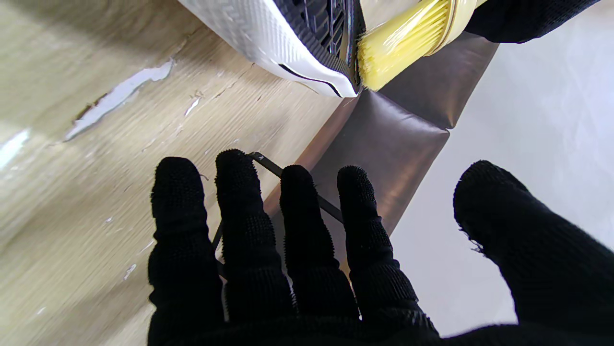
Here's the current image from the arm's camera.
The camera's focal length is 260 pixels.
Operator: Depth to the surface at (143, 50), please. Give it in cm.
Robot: Around 11.6cm
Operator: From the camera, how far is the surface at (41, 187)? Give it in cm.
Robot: Around 11.1cm
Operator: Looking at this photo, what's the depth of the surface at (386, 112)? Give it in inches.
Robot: Around 20.6in
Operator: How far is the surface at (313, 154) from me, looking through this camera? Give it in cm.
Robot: Around 49.8cm
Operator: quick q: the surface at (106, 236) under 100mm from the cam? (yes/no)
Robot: No
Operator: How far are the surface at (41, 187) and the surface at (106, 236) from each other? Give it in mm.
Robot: Around 68mm
